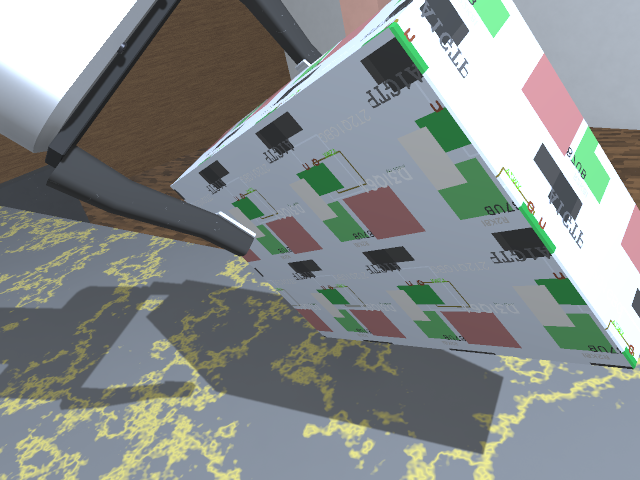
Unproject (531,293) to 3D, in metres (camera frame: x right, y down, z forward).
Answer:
(0.084, 0.021, 0.193)

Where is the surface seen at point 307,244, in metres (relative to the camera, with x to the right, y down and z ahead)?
(-0.007, 0.003, 0.275)

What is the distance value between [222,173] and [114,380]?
0.254m

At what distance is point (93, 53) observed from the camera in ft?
0.592

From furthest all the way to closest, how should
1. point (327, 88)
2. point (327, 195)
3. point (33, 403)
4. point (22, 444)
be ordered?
point (33, 403) > point (22, 444) > point (327, 195) > point (327, 88)

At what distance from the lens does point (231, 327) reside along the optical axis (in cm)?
45.4

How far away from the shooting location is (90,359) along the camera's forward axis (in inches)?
18.02

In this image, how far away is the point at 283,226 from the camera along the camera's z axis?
275mm

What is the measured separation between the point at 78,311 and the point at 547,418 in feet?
1.586

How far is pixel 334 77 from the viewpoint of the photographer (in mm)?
166

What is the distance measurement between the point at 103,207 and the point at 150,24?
0.080m

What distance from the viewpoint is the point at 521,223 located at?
0.167 m

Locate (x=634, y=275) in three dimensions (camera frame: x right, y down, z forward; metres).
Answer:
(0.129, 0.015, 0.199)

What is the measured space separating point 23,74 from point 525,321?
217 millimetres

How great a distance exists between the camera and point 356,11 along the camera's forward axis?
2.165 m

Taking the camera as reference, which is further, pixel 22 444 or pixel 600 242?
pixel 22 444

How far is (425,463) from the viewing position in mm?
287

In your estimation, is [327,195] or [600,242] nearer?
[600,242]

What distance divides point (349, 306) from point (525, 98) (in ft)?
0.567

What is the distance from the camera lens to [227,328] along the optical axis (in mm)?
454

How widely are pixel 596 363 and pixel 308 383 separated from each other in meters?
0.214

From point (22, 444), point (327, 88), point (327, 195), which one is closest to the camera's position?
point (327, 88)

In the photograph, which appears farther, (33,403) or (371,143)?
(33,403)
